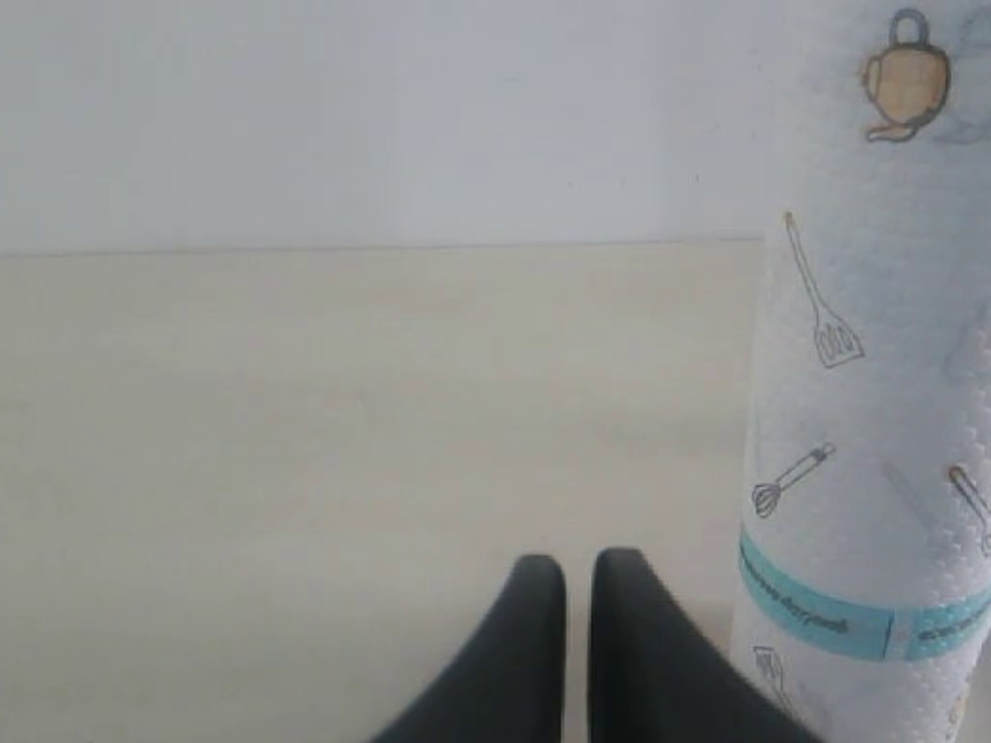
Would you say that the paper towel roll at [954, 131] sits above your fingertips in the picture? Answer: Yes.
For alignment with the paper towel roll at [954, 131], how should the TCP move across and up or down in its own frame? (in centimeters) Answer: 7.5 centimeters right, then 5.8 centimeters up.
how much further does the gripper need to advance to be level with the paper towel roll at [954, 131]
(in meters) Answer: ~0.099 meters.
